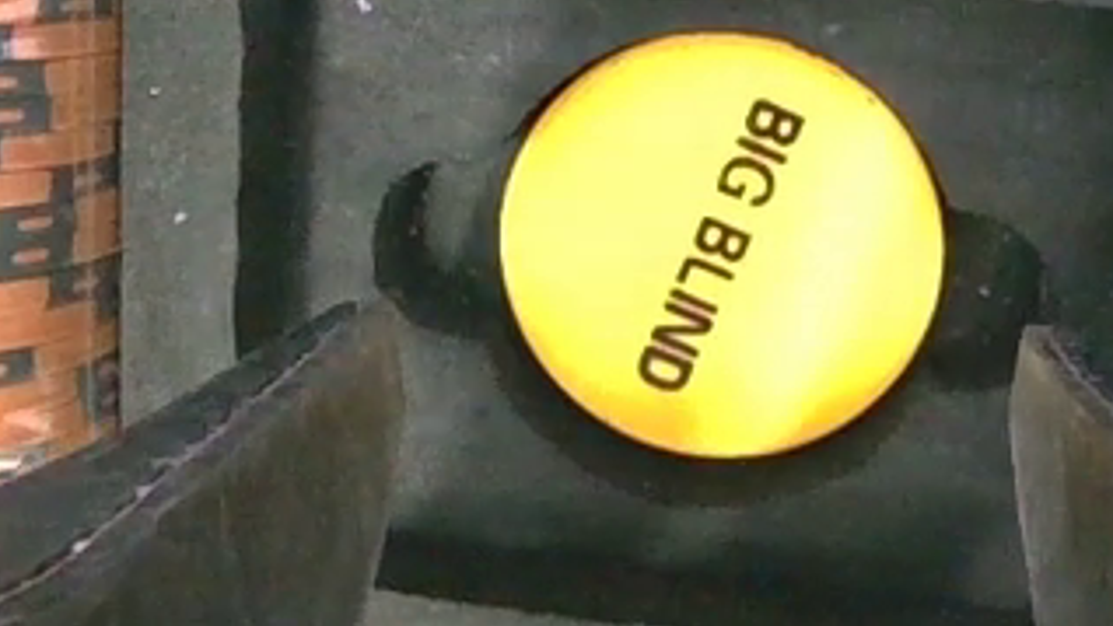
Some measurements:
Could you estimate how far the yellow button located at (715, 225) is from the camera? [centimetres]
15.8 centimetres
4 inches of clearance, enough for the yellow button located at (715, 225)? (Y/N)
Y
